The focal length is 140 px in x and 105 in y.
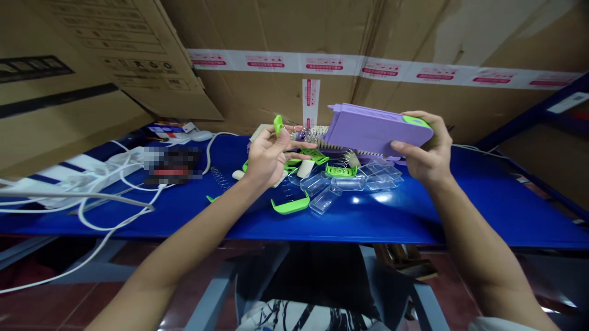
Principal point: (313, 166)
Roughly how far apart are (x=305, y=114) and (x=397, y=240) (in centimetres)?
49.1

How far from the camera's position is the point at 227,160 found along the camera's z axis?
1.381 feet

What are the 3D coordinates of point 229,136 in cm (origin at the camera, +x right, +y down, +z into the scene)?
(-29.8, -14.3, 50.9)

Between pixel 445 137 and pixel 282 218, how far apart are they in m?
0.334

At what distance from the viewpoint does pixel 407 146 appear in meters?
0.205

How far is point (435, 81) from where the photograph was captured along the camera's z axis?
0.334 m

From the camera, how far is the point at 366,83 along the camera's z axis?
1.124 feet

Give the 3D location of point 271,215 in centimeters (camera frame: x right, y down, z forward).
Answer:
(-8.5, 13.0, 29.4)

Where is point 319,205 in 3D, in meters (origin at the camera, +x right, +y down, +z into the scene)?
(0.015, 0.112, 0.316)

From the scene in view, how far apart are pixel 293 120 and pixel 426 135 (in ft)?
1.243

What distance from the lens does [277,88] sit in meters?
0.377

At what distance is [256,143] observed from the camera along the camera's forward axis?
234mm

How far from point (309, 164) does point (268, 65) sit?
315 mm

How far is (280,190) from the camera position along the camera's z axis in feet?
1.124

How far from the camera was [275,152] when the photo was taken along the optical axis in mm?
216

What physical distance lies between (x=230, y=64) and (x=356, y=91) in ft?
1.009

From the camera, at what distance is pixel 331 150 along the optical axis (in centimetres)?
41.0
